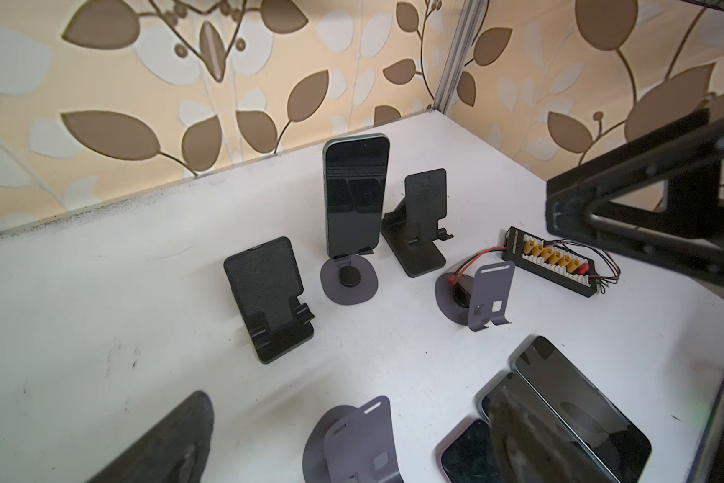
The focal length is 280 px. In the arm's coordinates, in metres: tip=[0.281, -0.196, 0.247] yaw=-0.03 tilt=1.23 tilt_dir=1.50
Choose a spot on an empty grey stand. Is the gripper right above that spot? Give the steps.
Empty grey stand: pixel (354, 449)
Spot straight below the gripper: (327, 475)
Offset right in the picture ≈ 0.020 m
Offset up in the picture ≈ 0.015 m
Picture right, in the arm's axes = (cos(yaw), sin(yaw)) = (cos(-0.03), sin(-0.03)) = (1.000, -0.030)
Picture up, in the arm's axes = (-sin(yaw), cos(yaw)) = (0.030, 1.000)
Move = offset right * picture right + offset up * picture up = 0.020 * (1.000, -0.030) + 0.015 * (0.030, 1.000) = (0.020, 0.014) m
Target = tip + move = (0.281, -0.196) + (0.020, 0.014) = (0.301, -0.182) m
Length of the move = sqrt(0.020^2 + 0.014^2) = 0.024 m
Lined up (within 0.02 m)? 0.024 >= 0.02, so no
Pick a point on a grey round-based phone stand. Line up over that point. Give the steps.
Grey round-based phone stand: pixel (349, 283)
Spot straight below the gripper: (327, 475)
Offset right in the picture ≈ 0.022 m
Offset up in the picture ≈ 0.210 m
Picture right, in the arm's axes = (cos(yaw), sin(yaw)) = (cos(-0.03), sin(-0.03)) = (1.000, -0.030)
Picture up, in the arm's axes = (-sin(yaw), cos(yaw)) = (0.030, 1.000)
Move = offset right * picture right + offset up * picture up = 0.022 * (1.000, -0.030) + 0.210 * (0.030, 1.000) = (0.028, 0.209) m
Target = tip + move = (0.281, -0.196) + (0.028, 0.209) = (0.309, 0.013) m
Length of the move = sqrt(0.028^2 + 0.209^2) = 0.211 m
Lined up before the move (within 0.02 m)? 0.211 >= 0.02, so no
